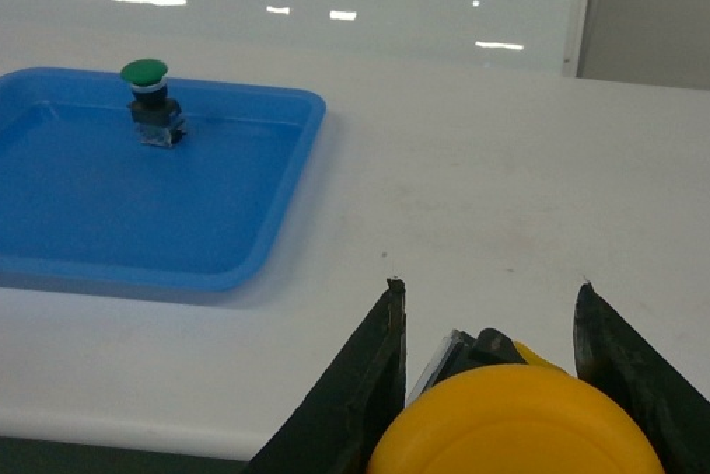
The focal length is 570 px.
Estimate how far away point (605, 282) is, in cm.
45.0
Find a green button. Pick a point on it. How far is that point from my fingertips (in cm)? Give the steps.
Where the fingertips would meet: at (489, 313), depth: about 10.1 cm
Green button: at (143, 73), depth: about 48.6 cm
Ahead = object depth - fingertip depth = 48.6 - 10.1 = 38.5 cm
Right of the fingertips: about -26.5 cm
Down from the fingertips: about -12.0 cm
Straight-line distance = sqrt(ahead^2 + right^2 + down^2) = sqrt(38.5^2 + (-26.5)^2 + (-12.0)^2) = 48.3 cm
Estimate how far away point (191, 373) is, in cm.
36.4
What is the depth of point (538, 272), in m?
0.453
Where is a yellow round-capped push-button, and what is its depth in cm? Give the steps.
Position in the image: (502, 434)
Edges: (384, 434), (643, 434)
Span in pixels = 643 - 384 = 259 px
Real span: about 3.2 cm
Depth = focal length * real span / span in pixels = 570 * 3.2 / 259 = 7.0 cm
